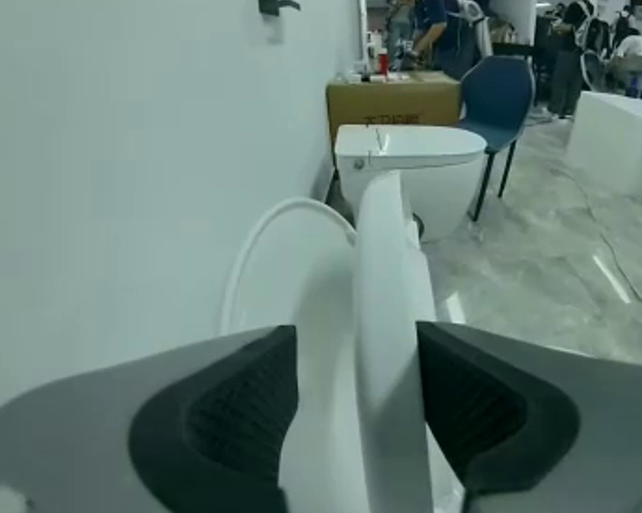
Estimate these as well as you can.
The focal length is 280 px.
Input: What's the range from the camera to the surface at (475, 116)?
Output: 52 inches
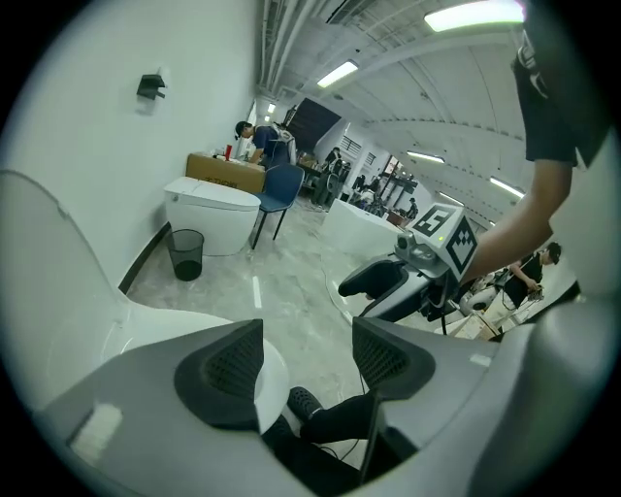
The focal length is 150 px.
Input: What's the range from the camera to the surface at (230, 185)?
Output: 52 inches
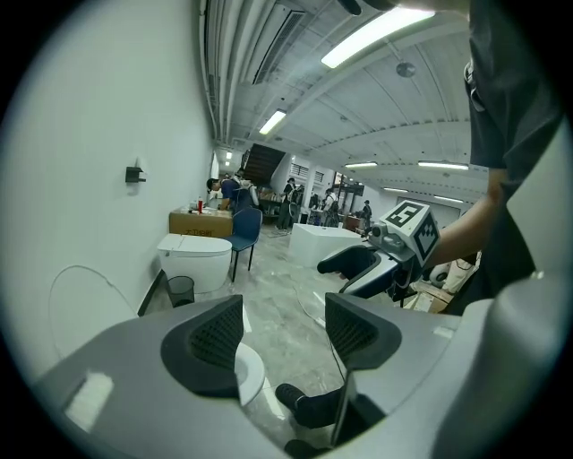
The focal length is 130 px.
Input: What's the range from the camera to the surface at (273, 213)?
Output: 175 inches
